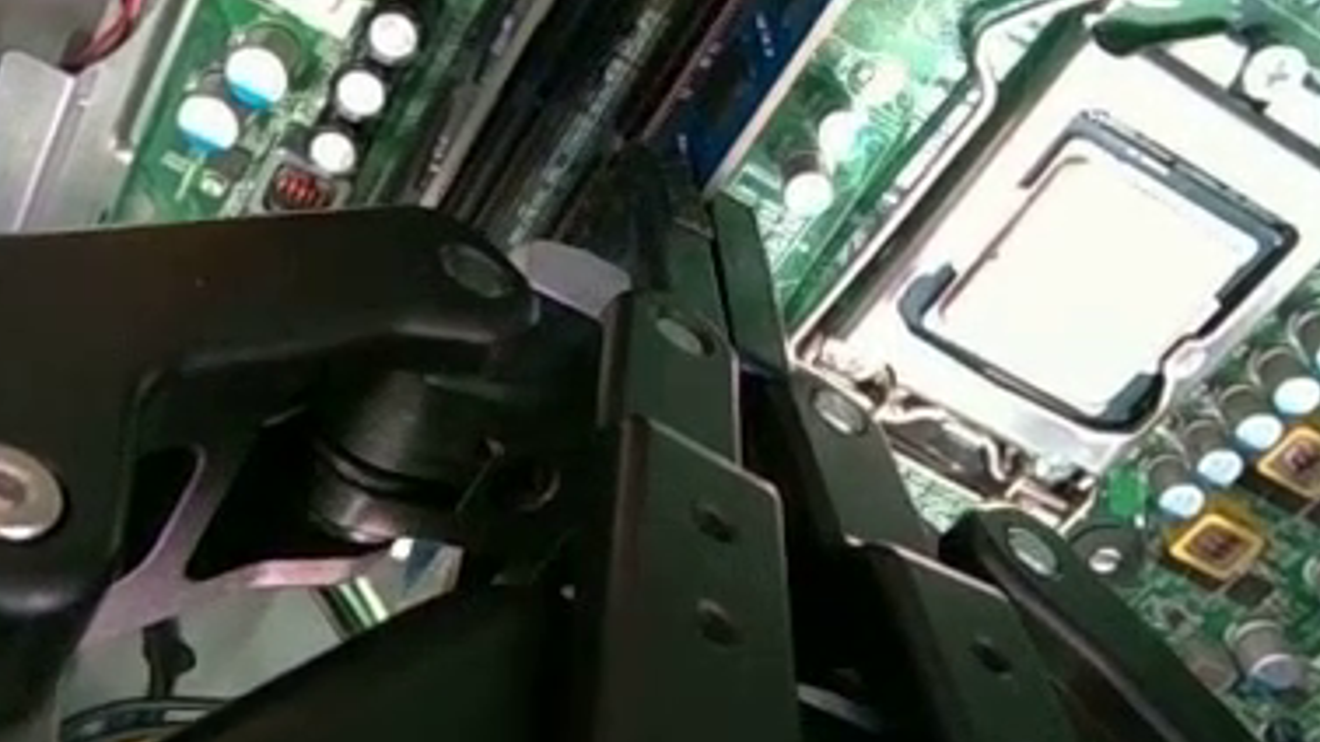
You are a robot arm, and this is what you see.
Q1. Need the silver processor socket's length. Give it in m. Tell me briefly.
A1. Best guess, 0.068 metres.

Q2. From the camera, how far is the silver processor socket? Give it in m. Tell me briefly.
A2. It's roughly 0.176 metres from the lens.

